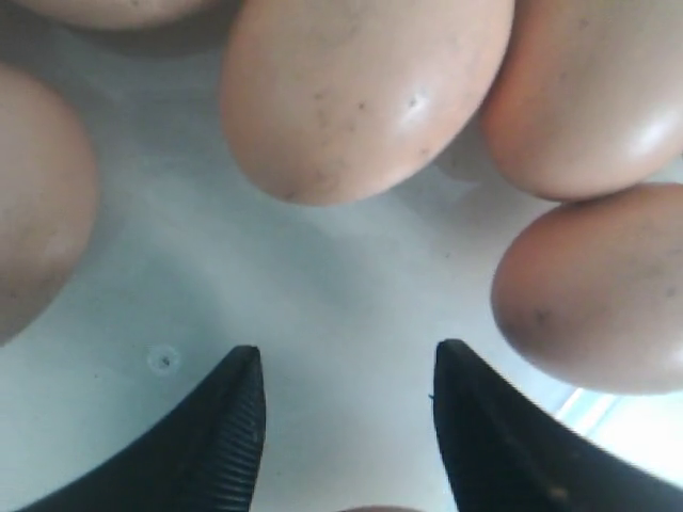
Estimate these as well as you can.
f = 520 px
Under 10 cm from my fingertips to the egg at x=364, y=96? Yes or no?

yes

